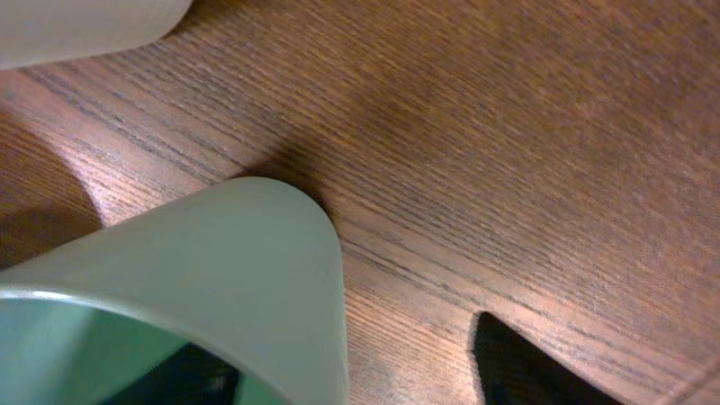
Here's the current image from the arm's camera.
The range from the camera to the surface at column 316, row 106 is 12 centimetres.
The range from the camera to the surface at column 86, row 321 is 10 centimetres.
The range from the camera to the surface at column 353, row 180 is 13 centimetres.
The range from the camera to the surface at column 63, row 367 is 9 centimetres.
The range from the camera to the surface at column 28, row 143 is 13 centimetres.
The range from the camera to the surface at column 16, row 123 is 13 centimetres.
